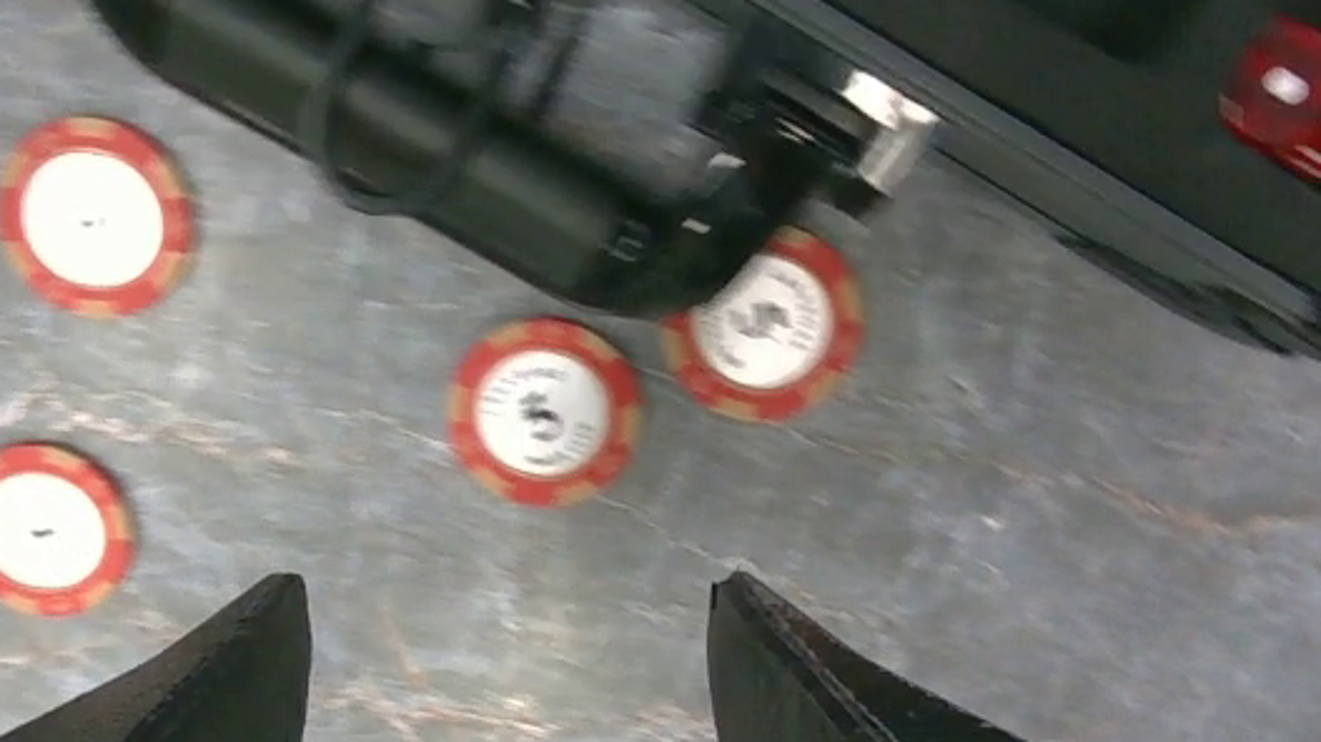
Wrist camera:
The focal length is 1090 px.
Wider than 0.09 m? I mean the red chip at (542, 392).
No

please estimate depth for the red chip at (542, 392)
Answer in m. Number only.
0.224

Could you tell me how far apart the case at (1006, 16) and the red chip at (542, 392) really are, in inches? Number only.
4.2

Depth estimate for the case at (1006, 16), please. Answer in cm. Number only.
15.5

